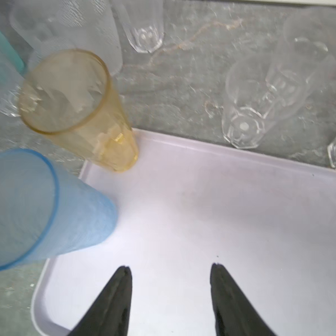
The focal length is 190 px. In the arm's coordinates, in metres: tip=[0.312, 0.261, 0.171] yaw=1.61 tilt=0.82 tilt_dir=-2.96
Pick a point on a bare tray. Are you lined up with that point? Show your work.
Bare tray: pixel (256, 217)
Where the gripper would land, going straight down: (185, 252)
Error right in the picture ~ 0.094 m
Error up in the picture ~ 0.038 m
Picture right, in the arm's axes = (cos(yaw), sin(yaw)) = (cos(1.61), sin(1.61)) = (-0.039, 0.999)
Picture up, in the arm's axes = (-sin(yaw), cos(yaw)) = (-0.999, -0.039)
Move = error right * picture right + error up * picture up = 0.094 * (-0.039, 0.999) + 0.038 * (-0.999, -0.039) = (-0.042, 0.092) m
Target = tip + move = (0.312, 0.261) + (-0.042, 0.092) = (0.270, 0.353) m
Length of the move = sqrt((-0.042)**2 + 0.092**2) = 0.101 m
Lined up (within 0.02 m)? 0.101 >= 0.02, so no
